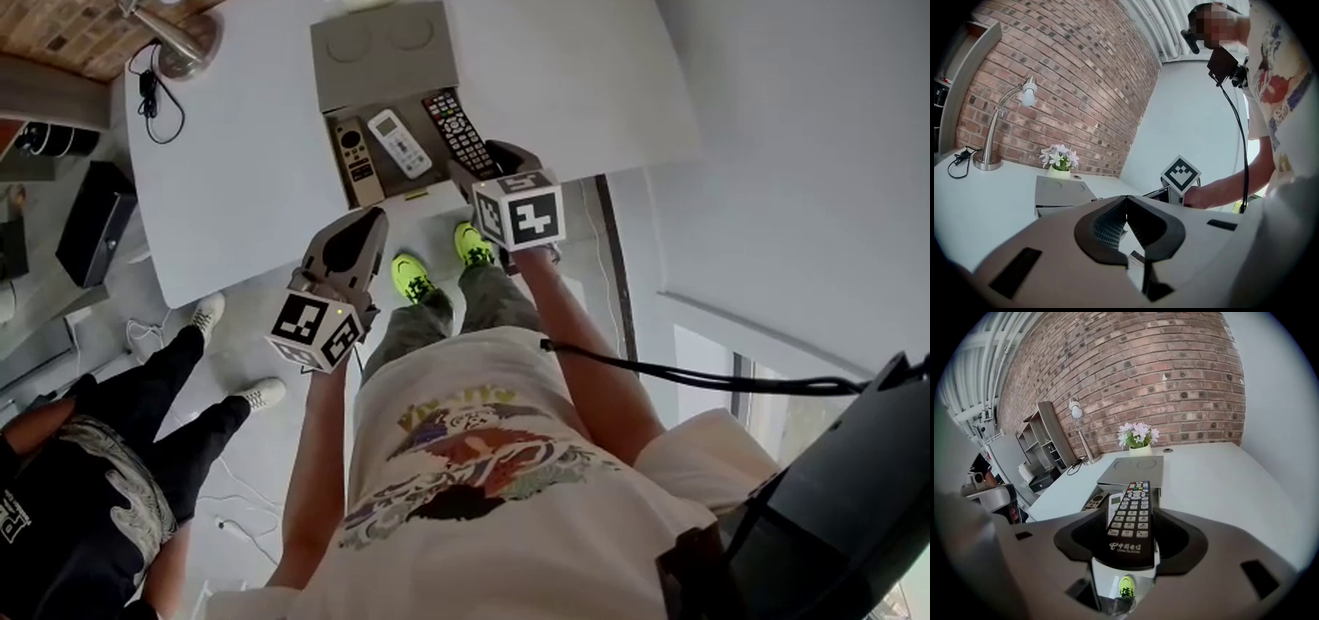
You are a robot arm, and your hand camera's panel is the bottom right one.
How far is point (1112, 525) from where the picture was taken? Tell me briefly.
9.7 centimeters.

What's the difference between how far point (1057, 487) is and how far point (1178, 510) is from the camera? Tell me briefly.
Estimated 24.7 centimeters.

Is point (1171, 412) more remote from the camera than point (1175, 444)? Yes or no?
No.

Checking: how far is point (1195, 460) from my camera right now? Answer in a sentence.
The camera is 37.2 centimeters from point (1195, 460).

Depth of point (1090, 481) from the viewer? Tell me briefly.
Maybe 43.8 centimeters.

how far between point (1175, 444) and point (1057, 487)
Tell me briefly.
About 79.5 centimeters apart.

